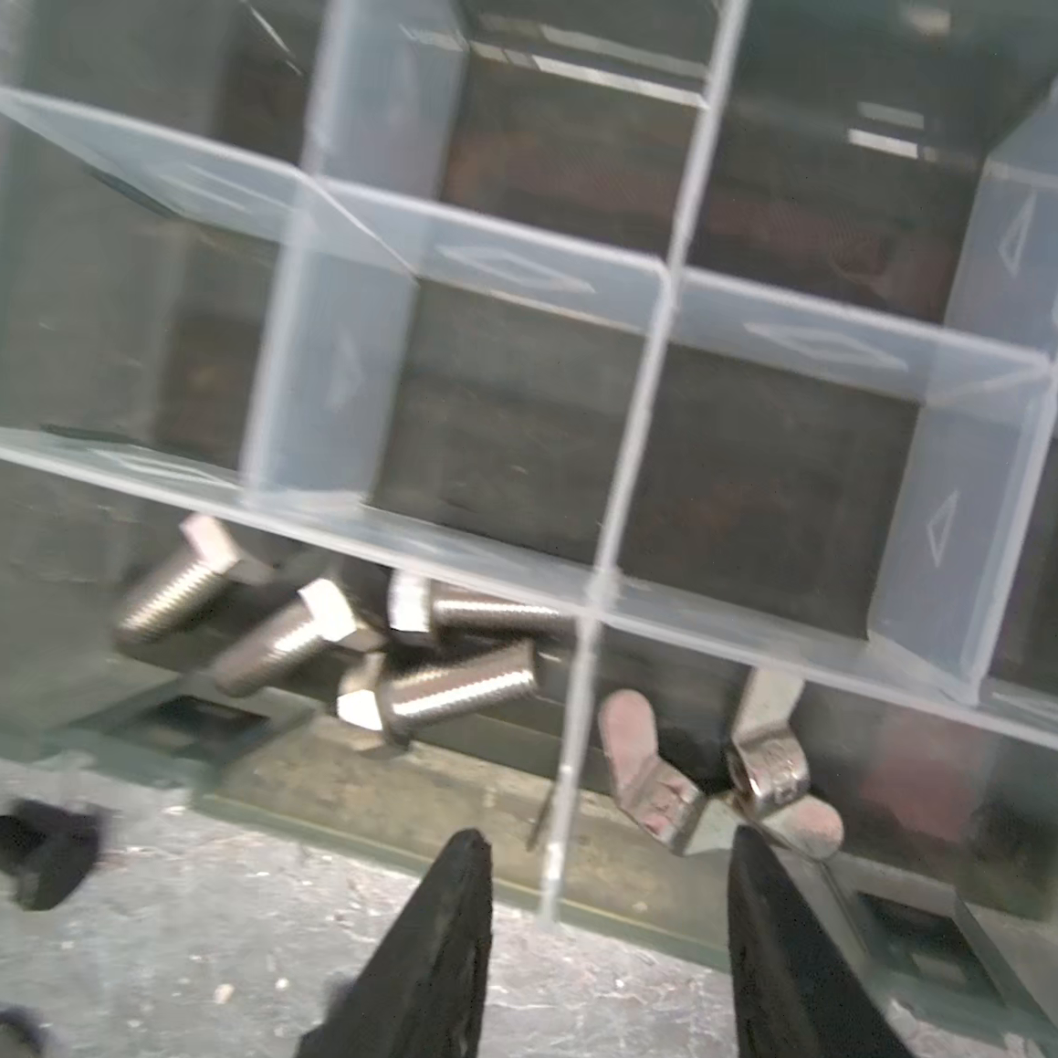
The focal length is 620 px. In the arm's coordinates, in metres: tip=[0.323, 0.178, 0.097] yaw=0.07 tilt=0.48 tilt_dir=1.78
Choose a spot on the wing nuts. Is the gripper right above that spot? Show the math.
Wing nuts: pixel (665, 799)
Going straight down, the gripper lands at: (621, 730)
Gap right in the picture ≈ 0.011 m
Gap up in the picture ≈ -0.016 m
Picture right, in the arm's axes = (cos(yaw), sin(yaw)) = (cos(0.07), sin(0.07)) = (0.998, 0.070)
Picture up, in the arm's axes = (-sin(yaw), cos(yaw)) = (-0.070, 0.998)
Move = gap right * picture right + gap up * picture up = 0.011 * (0.998, 0.070) + (-0.016) * (-0.070, 0.998) = (0.012, -0.015) m
Goal = tip + move = (0.323, 0.178) + (0.012, -0.015) = (0.335, 0.163) m
Distance to move = sqrt(0.012^2 + (-0.015)^2) = 0.019 m
Lined up (within 0.02 m)? 0.019 < 0.02, so yes
